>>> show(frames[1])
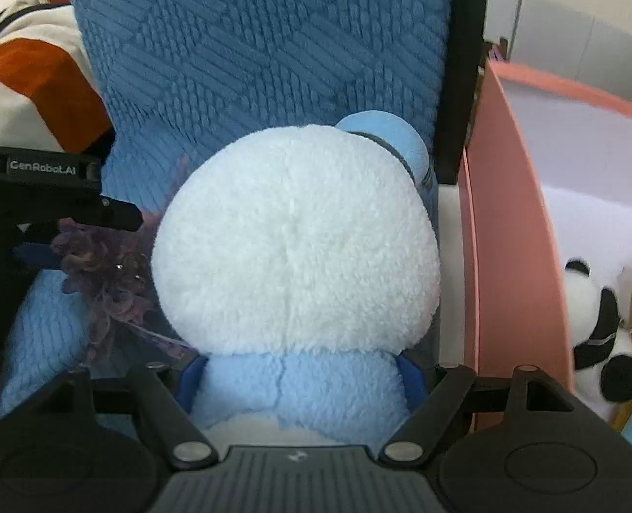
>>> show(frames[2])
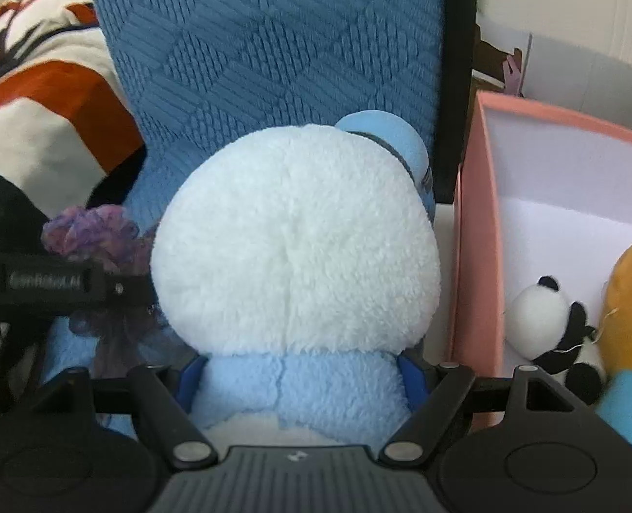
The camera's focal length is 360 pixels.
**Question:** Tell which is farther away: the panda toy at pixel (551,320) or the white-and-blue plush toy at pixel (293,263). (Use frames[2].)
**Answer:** Probably the panda toy.

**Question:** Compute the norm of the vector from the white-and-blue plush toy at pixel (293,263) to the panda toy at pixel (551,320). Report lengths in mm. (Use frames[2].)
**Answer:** Close to 199 millimeters.

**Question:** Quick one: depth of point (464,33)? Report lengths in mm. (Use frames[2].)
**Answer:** 233 millimeters or so.

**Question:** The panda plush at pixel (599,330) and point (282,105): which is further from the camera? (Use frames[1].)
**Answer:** Farther: point (282,105)

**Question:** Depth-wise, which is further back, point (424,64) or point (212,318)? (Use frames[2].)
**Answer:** Point (424,64) is further away.

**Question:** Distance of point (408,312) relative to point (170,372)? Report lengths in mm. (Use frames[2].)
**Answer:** About 75 millimeters apart.

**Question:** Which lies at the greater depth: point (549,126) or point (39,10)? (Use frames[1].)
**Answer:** I think point (39,10).

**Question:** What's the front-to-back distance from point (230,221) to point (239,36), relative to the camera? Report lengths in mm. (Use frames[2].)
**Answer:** Looks like 182 millimeters.

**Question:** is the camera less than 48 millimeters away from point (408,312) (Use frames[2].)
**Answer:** nope

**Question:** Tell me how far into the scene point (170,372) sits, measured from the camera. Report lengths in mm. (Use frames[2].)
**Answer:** I'd estimate 94 millimeters.

